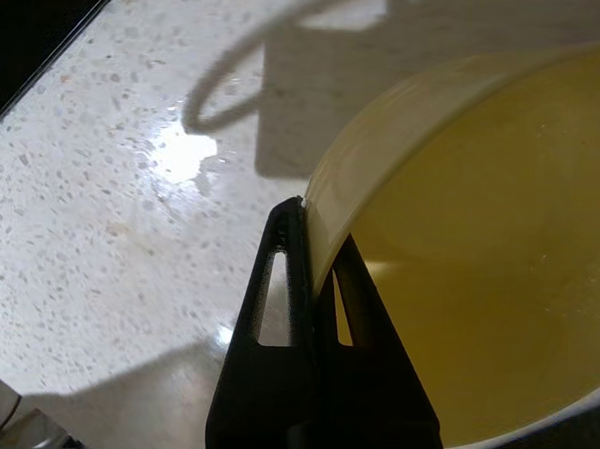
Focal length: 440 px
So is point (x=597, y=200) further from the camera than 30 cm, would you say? No.
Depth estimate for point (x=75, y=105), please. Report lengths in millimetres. 175 mm.
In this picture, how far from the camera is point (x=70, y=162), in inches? 7.3 in.
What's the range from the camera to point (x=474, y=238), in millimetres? 179 mm.
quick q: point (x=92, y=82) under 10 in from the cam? Yes.
